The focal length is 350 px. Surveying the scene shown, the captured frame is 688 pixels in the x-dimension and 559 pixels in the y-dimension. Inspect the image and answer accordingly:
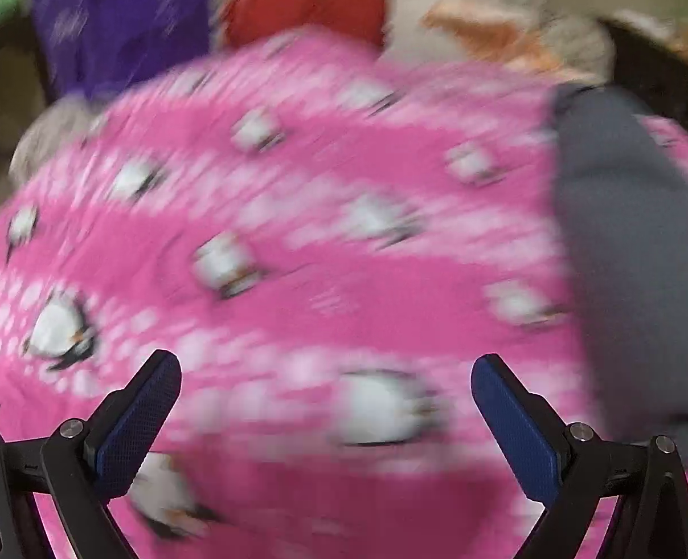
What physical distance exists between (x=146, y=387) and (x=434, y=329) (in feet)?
0.518

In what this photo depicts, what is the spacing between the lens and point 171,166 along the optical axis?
0.241 meters

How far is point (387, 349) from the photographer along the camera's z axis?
0.191 metres

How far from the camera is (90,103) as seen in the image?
416mm

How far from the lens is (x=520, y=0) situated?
656mm

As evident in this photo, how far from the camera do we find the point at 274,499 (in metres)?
0.133

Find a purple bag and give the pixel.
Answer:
(125,14)

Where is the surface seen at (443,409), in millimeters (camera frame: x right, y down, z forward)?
(52, 68, 168)

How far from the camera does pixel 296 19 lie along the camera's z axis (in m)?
0.620

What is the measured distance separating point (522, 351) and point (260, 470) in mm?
156

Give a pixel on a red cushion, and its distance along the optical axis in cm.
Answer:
[307, 3], 60.9 cm

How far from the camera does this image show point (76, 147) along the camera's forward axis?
248mm

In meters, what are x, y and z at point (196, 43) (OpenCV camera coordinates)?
(-0.254, -0.410, 0.469)

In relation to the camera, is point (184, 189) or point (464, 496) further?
point (184, 189)

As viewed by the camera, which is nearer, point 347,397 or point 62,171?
point 347,397

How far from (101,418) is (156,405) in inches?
0.81

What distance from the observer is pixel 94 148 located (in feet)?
0.817

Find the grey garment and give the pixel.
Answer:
(655, 277)

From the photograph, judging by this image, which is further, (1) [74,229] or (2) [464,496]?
(1) [74,229]

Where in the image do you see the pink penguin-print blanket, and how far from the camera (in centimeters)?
(273,243), 22.1 centimeters

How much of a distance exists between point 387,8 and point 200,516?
931mm
